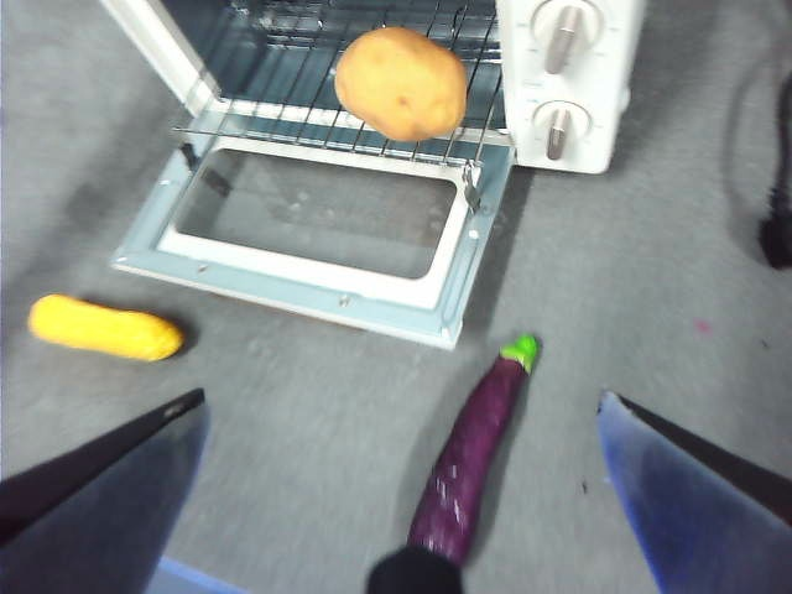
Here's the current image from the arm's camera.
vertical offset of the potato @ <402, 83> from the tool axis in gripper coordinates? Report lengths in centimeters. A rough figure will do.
7 centimeters up.

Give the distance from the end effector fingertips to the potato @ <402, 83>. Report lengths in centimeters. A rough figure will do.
~25 centimeters.

